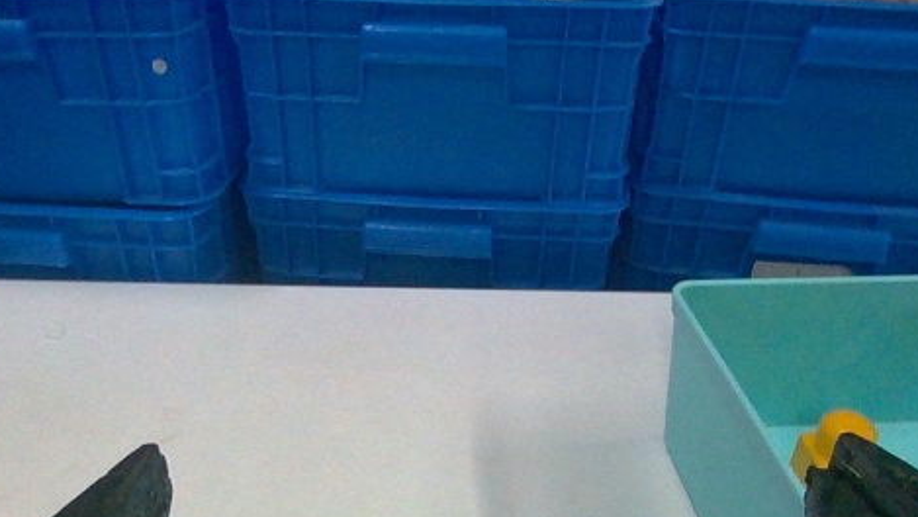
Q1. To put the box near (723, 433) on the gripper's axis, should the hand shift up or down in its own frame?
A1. Down

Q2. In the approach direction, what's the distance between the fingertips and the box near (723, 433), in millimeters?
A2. About 202 millimeters

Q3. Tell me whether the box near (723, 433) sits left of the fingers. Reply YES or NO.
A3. NO

